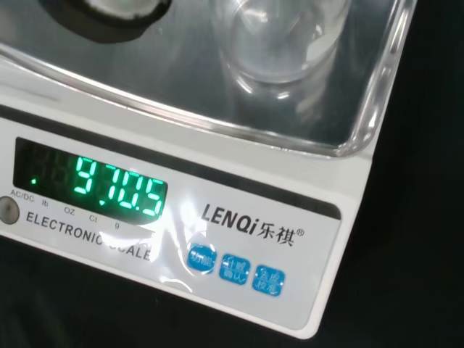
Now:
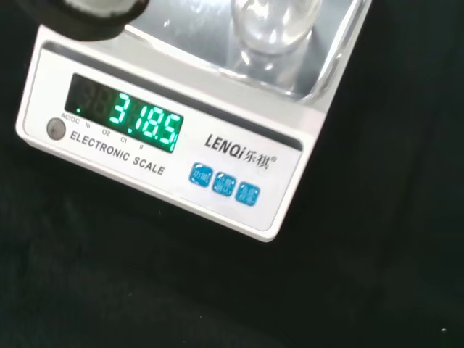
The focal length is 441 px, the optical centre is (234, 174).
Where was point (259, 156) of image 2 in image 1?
[280, 230]
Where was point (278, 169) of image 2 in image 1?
[309, 246]
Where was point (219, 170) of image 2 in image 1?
[225, 251]
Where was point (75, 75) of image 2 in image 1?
[19, 139]
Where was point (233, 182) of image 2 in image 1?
[247, 266]
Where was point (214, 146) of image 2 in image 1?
[214, 220]
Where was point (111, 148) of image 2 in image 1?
[79, 230]
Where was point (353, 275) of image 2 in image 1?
out of view
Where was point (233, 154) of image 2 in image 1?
[242, 228]
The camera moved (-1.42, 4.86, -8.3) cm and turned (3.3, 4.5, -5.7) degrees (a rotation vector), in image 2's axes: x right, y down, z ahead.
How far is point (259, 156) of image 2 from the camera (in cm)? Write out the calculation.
Match in image 1: (280, 230)
Lens distortion: small
Without the rotation = (280, 230) rotated by (-3.3, -4.5, 5.7) degrees = (238, 258)
Disparity in y = 258 - 156 = 102 px
Pixels from centre = 258 - 174 = 84 px
Depth = (focal length × move down - pixels from centre × move ahead) / disparity = (441 × 4.86 - 84 × (-8.3)) / 102 = (2143.26 - (-697.2)) / 102 = 2840.46 / 102 = 27.8 cm
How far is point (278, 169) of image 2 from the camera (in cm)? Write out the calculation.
Match in image 1: (309, 246)
Lens distortion: small
Without the rotation = (309, 246) rotated by (-3.3, -4.5, 5.7) degrees = (266, 277)
Disparity in y = 277 - 169 = 108 px
Pixels from centre = 277 - 174 = 103 px
Depth = (focal length × move down - pixels from centre × move ahead) / disparity = (441 × 4.86 - 103 × (-8.3)) / 108 = (2143.26 - (-854.9)) / 108 = 2998.16 / 108 = 27.8 cm
